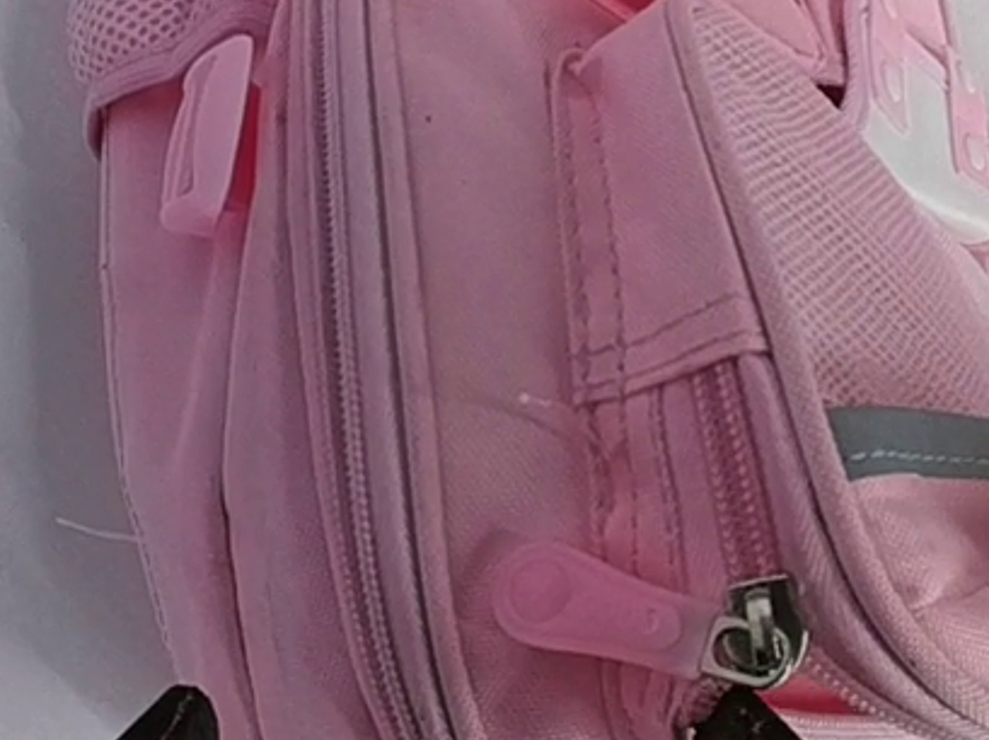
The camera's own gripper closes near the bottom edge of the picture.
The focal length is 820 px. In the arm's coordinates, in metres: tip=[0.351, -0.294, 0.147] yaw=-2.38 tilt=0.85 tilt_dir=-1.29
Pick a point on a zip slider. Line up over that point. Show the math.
Zip slider: pixel (562, 600)
Spot straight below the gripper: (440, 711)
Offset right in the picture ≈ 0.013 m
Offset up in the picture ≈ 0.015 m
Picture right, in the arm's axes = (cos(yaw), sin(yaw)) = (cos(-2.38), sin(-2.38)) = (-0.724, -0.690)
Picture up, in the arm's axes = (-sin(yaw), cos(yaw)) = (0.690, -0.724)
Move = offset right × picture right + offset up × picture up = 0.013 × (-0.724, -0.690) + 0.015 × (0.690, -0.724) = (0.001, -0.020) m
Target = tip + move = (0.351, -0.294) + (0.001, -0.020) = (0.352, -0.314) m
Distance to move = √(0.001² + (-0.020)²) = 0.02002 m
Lined up before moving (within 0.02 m)? 0.02002 ≥ 0.02, so no
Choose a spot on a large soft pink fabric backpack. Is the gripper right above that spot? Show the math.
Large soft pink fabric backpack: pixel (700, 453)
Spot straight below the gripper: (440, 711)
Offset right in the picture ≈ 0.027 m
Offset up in the picture ≈ 0.034 m
Picture right, in the arm's axes = (cos(yaw), sin(yaw)) = (cos(-2.38), sin(-2.38)) = (-0.724, -0.690)
Picture up, in the arm's axes = (-sin(yaw), cos(yaw)) = (0.690, -0.724)
Move = offset right × picture right + offset up × picture up = 0.027 × (-0.724, -0.690) + 0.034 × (0.690, -0.724) = (0.004, -0.043) m
Target = tip + move = (0.351, -0.294) + (0.004, -0.043) = (0.355, -0.337) m
Distance to move = √(0.004² + (-0.043)²) = 0.043 m
Lined up (within 0.02 m)? 0.043 ≥ 0.02, so no
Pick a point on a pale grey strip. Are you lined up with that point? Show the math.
Pale grey strip: pixel (932, 443)
Spot straight below the gripper: (440, 711)
Offset right in the picture ≈ 0.063 m
Offset up in the picture ≈ 0.034 m
Picture right, in the arm's axes = (cos(yaw), sin(yaw)) = (cos(-2.38), sin(-2.38)) = (-0.724, -0.690)
Picture up, in the arm's axes = (-sin(yaw), cos(yaw)) = (0.690, -0.724)
Move = offset right × picture right + offset up × picture up = 0.063 × (-0.724, -0.690) + 0.034 × (0.690, -0.724) = (-0.022, -0.068) m
Target = tip + move = (0.351, -0.294) + (-0.022, -0.068) = (0.329, -0.362) m
Distance to move = √((-0.022)² + (-0.068)²) = 0.071 m
Lined up (within 0.02 m)? 0.071 ≥ 0.02, so no
